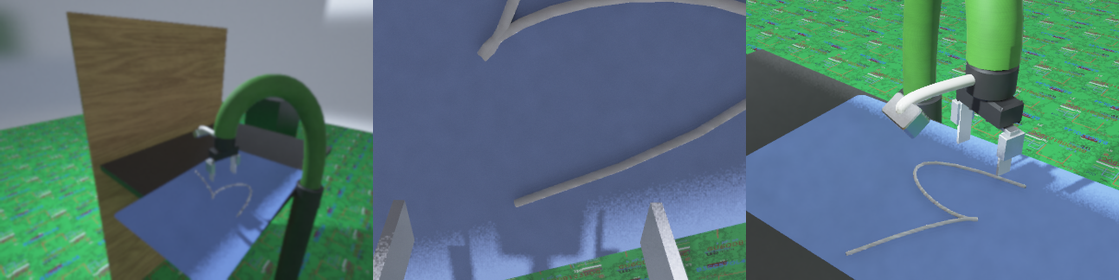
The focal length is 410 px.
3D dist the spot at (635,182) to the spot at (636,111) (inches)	2
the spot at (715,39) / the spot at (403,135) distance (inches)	7
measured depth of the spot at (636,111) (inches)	9
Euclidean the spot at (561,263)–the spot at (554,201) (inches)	3
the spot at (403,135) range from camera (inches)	9
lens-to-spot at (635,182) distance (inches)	11
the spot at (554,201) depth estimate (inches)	11
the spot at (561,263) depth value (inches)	13
